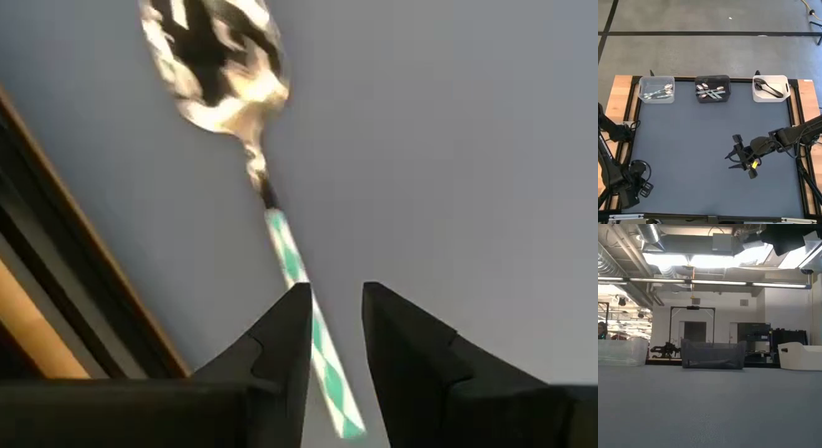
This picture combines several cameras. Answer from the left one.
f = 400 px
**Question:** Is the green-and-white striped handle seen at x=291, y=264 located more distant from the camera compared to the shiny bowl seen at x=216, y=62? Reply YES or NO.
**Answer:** YES

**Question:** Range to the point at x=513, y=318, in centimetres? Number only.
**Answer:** 15.4

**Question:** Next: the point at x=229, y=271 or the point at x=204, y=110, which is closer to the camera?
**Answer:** point at x=204, y=110

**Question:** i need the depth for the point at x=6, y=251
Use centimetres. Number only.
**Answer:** 12.8

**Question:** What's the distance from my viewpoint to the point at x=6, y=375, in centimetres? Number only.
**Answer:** 13.6

